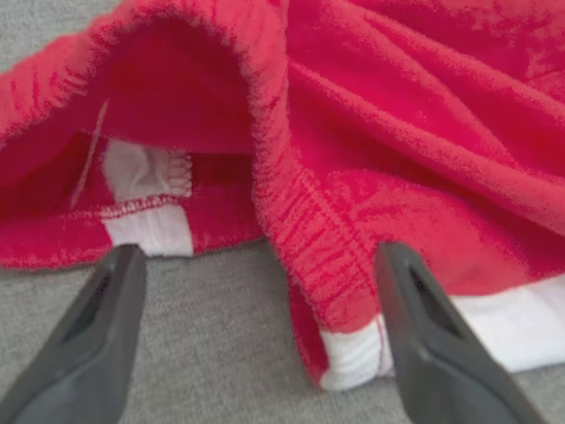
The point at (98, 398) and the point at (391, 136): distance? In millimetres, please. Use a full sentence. The actual distance between the point at (98, 398) and the point at (391, 136) is close to 93 mm.
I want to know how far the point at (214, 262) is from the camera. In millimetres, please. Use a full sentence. By my estimate, the point at (214, 262) is 155 mm from the camera.
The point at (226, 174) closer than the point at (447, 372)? no
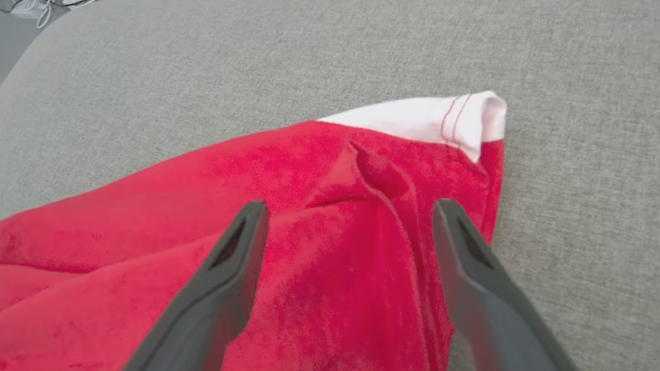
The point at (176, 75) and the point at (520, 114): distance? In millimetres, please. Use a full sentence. The actual distance between the point at (176, 75) and the point at (520, 114) is close to 223 mm.
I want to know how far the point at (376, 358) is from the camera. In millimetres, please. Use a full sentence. By my estimate, the point at (376, 358) is 136 mm from the camera.
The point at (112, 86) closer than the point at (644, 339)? no
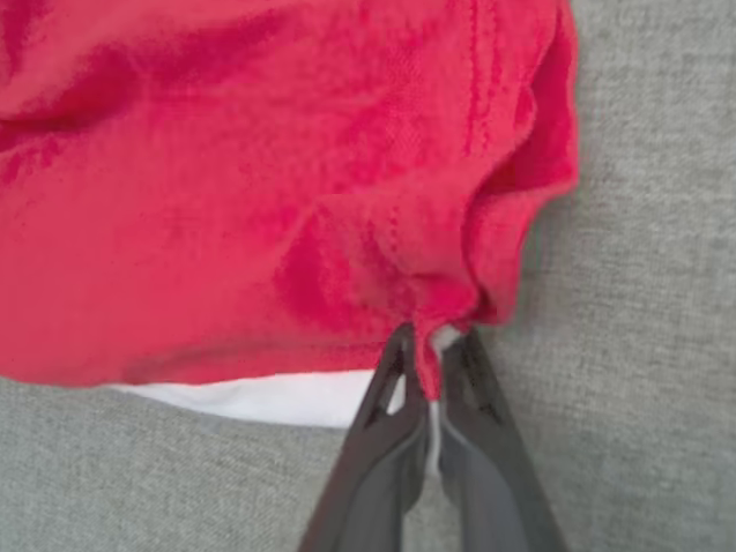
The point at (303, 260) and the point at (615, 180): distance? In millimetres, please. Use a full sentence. The actual distance between the point at (303, 260) and the point at (615, 180) is close to 61 mm.
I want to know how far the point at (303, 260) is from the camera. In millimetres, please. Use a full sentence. By my estimate, the point at (303, 260) is 117 mm from the camera.
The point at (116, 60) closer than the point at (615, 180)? no
